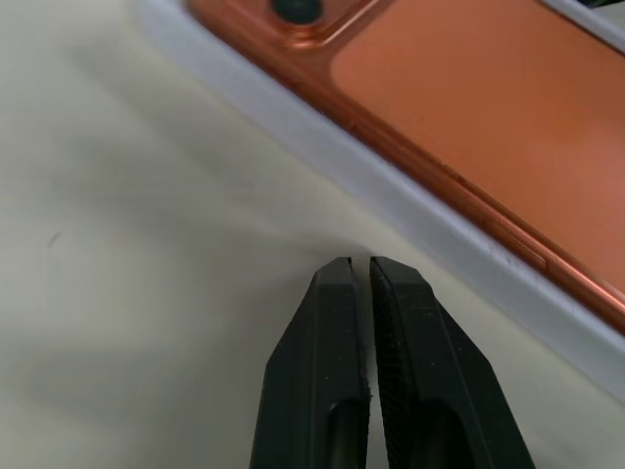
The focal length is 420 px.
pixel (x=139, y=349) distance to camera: 0.090 metres
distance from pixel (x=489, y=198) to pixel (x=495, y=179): 0.005 metres
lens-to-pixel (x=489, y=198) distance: 0.091 metres
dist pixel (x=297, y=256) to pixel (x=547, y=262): 0.056 metres
